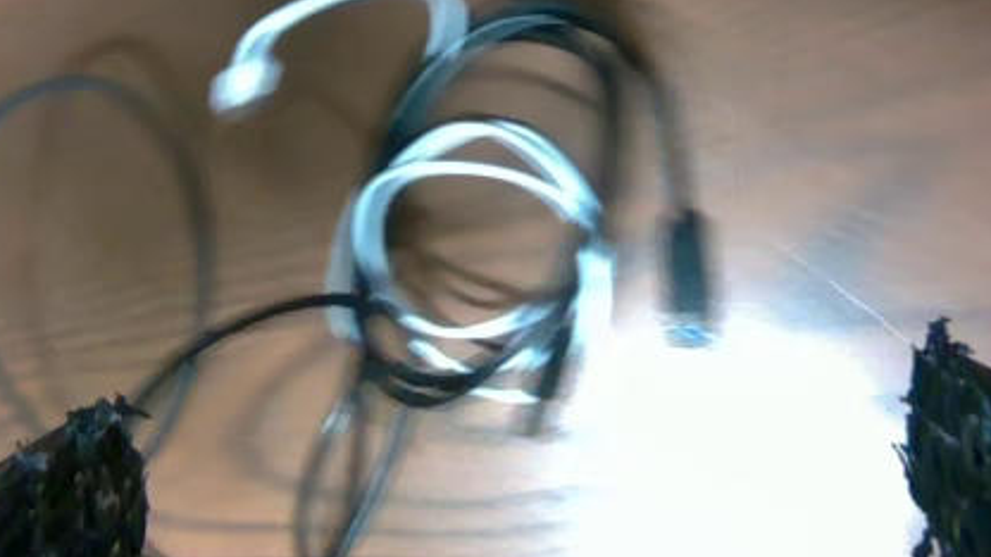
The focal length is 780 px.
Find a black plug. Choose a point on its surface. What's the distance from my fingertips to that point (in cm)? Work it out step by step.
Where the fingertips would meet: at (493, 456), depth: about 9.5 cm
Black plug: at (689, 298), depth: about 25.1 cm
Forward = object depth - fingertip depth = 25.1 - 9.5 = 15.6 cm
Right of the fingertips: about 6.3 cm
Down from the fingertips: about 0.6 cm
Total distance = sqrt(forward^2 + right^2 + down^2) = sqrt(15.6^2 + 6.3^2 + 0.6^2) = 16.8 cm
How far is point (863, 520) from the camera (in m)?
0.24
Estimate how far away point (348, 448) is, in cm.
30.5
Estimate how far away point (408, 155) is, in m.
0.28
